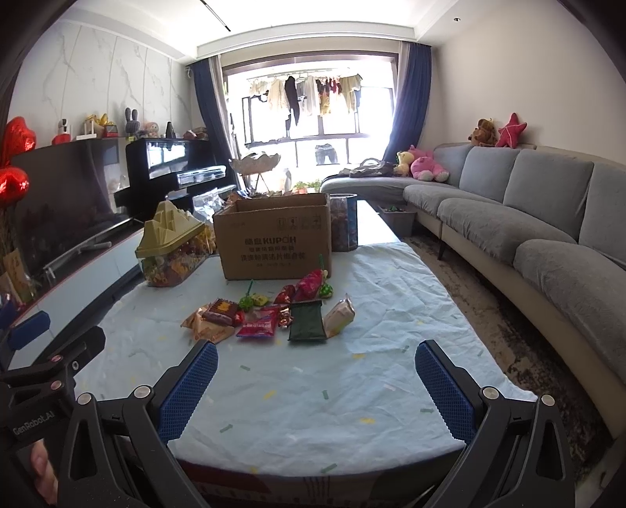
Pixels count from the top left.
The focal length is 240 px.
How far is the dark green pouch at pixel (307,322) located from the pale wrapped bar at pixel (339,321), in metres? Just about 0.05m.
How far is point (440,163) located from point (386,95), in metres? Just about 1.81m.
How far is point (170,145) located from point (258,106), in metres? Just about 2.56m.
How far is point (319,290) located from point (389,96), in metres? Just about 3.97m.
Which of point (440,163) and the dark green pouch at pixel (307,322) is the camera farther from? My answer is point (440,163).
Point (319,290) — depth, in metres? Somewhere near 0.42m.
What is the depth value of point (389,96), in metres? About 2.99m from the camera.
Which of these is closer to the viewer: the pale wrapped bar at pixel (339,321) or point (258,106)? The pale wrapped bar at pixel (339,321) is nearer the lens.
